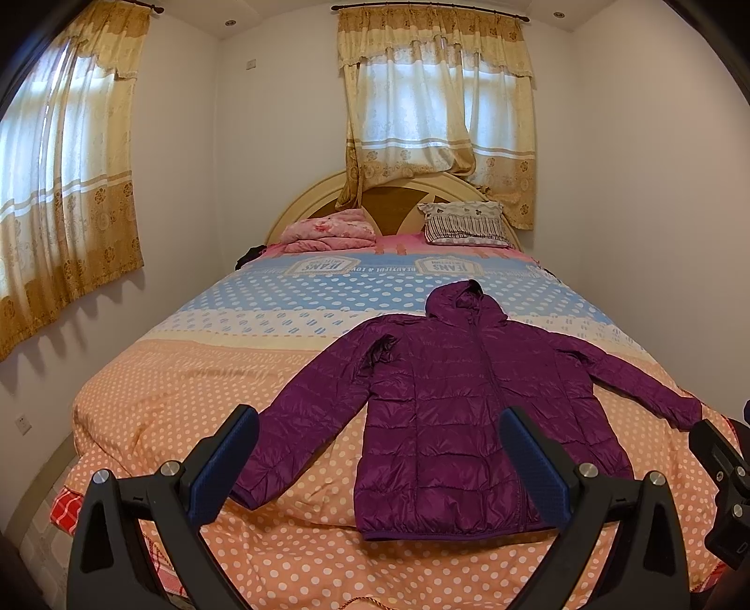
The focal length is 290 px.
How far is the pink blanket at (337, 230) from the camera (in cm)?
175.2
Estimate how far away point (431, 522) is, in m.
0.268
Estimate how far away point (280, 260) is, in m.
1.452
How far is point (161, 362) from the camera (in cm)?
57.1
